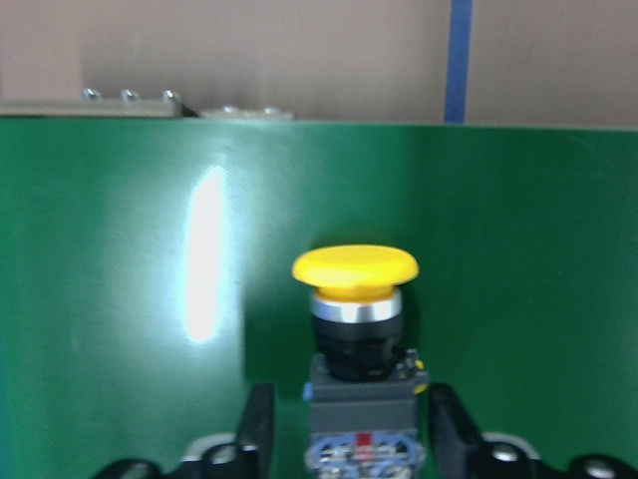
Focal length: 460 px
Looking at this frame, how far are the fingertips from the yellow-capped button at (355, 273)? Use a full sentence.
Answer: The gap between the jaw tips and the yellow-capped button at (355, 273) is about 0.049 m.
